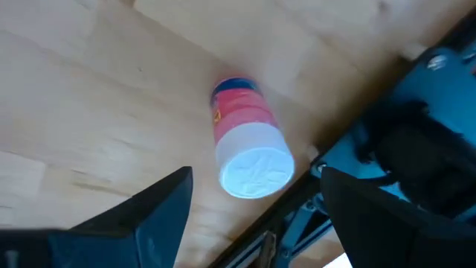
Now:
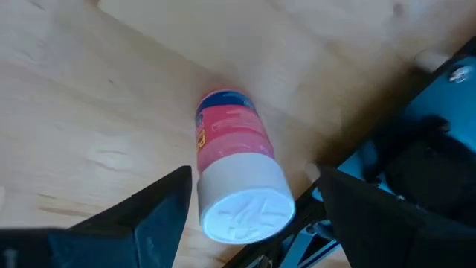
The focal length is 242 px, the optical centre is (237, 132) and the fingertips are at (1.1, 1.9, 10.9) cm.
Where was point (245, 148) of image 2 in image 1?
[253, 119]
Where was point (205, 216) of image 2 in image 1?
[223, 171]
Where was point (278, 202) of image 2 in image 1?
[281, 160]
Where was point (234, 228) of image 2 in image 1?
[246, 182]
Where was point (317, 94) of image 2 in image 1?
[314, 82]
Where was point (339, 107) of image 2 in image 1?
[333, 94]
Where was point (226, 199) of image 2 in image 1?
[241, 156]
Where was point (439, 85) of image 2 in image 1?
[418, 72]
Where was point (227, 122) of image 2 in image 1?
[238, 101]
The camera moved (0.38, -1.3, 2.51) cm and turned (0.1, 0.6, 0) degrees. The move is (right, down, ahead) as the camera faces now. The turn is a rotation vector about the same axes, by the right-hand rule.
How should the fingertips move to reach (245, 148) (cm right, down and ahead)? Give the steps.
Match in image 1: (253, 119)
Lens distortion: small
Without the rotation = (253, 119) rotated by (-0.1, -0.6, 0) degrees = (250, 119)
Shift in y = 119 - 148 = -29 px
Pixels from centre = 119 - 132 = -13 px
Depth = (focal length * move down - pixels from centre * move ahead) / shift = (242 * (-1.3) - (-13) * 2.51) / (-29) = (-314.6 - (-32.63)) / (-29) = -281.97 / (-29) = 9.7 cm
Right of the camera = (x - centre x) * depth / focal length = (245 - 237) * 9.7 / 242 = 0.3 cm
Down from the camera = (y - centre y) * depth / focal length = (148 - 132) * 9.7 / 242 = 0.6 cm
Offset = (right, down, depth) - fingertips = (0.3, 0.6, 9.7) - (1.1, 1.9, 10.9) = (-0.8, -1.3, -1.2) cm
Between the fingers? maybe
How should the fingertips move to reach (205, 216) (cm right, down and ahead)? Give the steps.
Match in image 1: (223, 171)
Lens distortion: small
Without the rotation = (223, 171) rotated by (-0.1, -0.6, 0) degrees = (220, 171)
Shift in y = 171 - 216 = -45 px
Pixels from centre = 171 - 132 = 39 px
Depth = (focal length * move down - pixels from centre * move ahead) / shift = (242 * (-1.3) - 39 * 2.51) / (-45) = (-314.6 - 97.89) / (-45) = -412.49 / (-45) = 9.2 cm
Right of the camera = (x - centre x) * depth / focal length = (205 - 237) * 9.2 / 242 = -1.2 cm
Down from the camera = (y - centre y) * depth / focal length = (216 - 132) * 9.2 / 242 = 3.2 cm
Offset = (right, down, depth) - fingertips = (-1.2, 3.2, 9.2) - (1.1, 1.9, 10.9) = (-2.3, 1.3, -1.7) cm
Between the fingers? maybe
